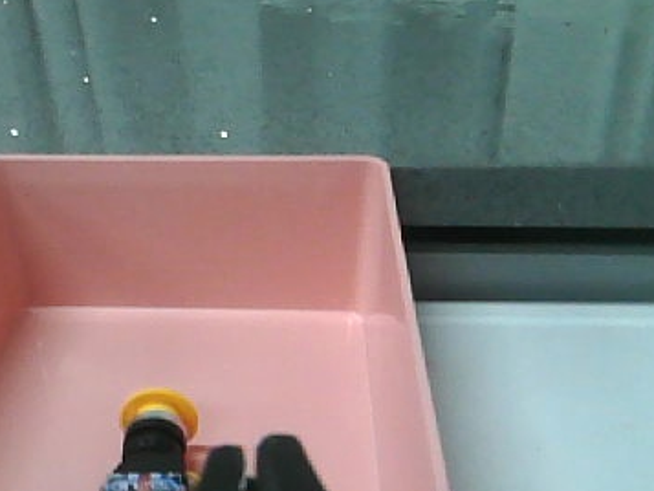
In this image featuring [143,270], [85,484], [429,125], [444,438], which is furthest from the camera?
[429,125]

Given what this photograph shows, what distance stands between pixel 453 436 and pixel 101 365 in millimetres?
199

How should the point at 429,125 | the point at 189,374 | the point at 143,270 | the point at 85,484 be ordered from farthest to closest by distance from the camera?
the point at 429,125 > the point at 143,270 > the point at 189,374 > the point at 85,484

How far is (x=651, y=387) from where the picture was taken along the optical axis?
515 millimetres

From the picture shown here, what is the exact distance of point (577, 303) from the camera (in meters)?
0.59

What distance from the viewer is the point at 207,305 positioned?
1.844 ft

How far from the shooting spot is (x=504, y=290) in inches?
23.30

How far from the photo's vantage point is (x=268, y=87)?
26.91 inches

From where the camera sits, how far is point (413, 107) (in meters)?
0.64

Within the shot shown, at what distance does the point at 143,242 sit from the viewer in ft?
1.77

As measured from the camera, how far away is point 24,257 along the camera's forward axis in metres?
0.54

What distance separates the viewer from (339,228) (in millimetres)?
540

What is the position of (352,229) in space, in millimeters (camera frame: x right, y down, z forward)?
(15, -9, 541)

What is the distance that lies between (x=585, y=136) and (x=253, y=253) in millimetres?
225

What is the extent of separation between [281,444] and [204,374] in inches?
15.67

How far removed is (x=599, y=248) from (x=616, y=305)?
40 mm

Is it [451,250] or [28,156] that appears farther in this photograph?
[451,250]

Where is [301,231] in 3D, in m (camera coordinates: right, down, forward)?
(-0.015, -0.008, 0.540)

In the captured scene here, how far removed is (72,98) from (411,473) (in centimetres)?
42.9

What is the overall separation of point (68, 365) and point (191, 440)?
0.10m

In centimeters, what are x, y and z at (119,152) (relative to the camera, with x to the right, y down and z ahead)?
(-12.9, -5.8, 55.4)

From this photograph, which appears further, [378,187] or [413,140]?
[413,140]

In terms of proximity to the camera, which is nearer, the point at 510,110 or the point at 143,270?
the point at 143,270
